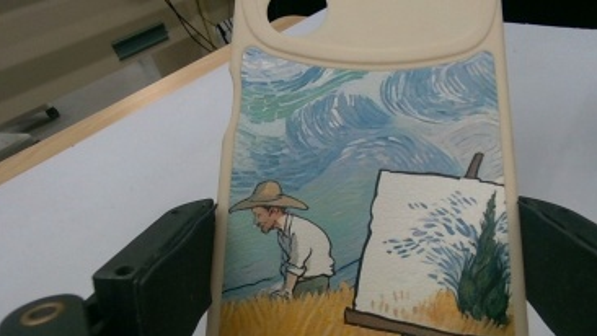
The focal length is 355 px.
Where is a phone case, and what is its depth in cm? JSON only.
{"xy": [364, 204], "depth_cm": 8.3}
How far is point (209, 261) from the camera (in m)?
0.082
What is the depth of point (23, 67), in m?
1.091
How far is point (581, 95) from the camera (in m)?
0.275
